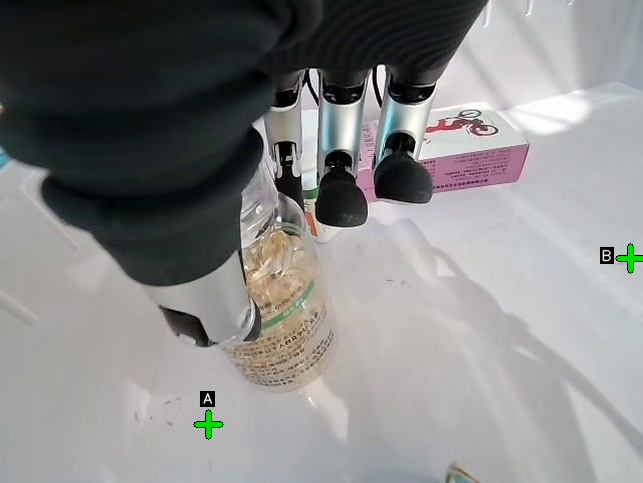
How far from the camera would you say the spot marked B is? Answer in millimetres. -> around 146 millimeters
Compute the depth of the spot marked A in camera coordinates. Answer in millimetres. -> around 140 millimeters
